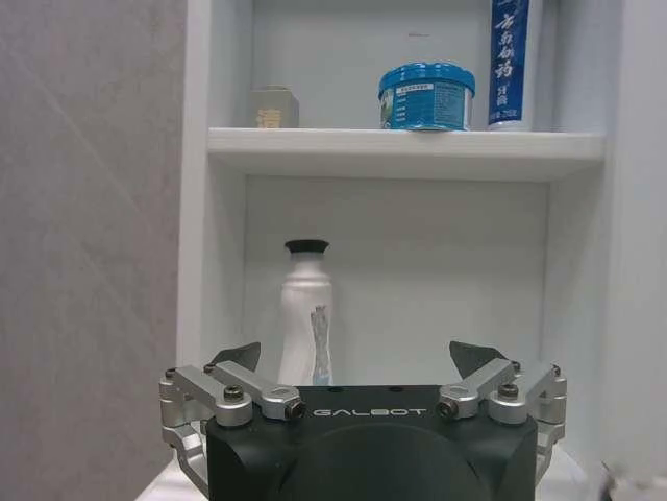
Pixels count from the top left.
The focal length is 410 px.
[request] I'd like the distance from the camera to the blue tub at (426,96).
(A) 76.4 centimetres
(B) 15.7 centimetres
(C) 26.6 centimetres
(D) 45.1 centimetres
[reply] (C)
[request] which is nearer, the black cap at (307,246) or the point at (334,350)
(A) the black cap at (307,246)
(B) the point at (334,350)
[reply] (A)
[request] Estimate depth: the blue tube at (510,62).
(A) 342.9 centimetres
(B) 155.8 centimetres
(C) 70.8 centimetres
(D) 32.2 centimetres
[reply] (D)
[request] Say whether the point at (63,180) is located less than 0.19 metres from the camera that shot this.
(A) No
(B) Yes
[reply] (A)
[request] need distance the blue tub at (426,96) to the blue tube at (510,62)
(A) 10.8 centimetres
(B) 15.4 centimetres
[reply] (A)
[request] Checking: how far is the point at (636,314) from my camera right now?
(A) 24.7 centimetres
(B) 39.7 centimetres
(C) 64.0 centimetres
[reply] (A)
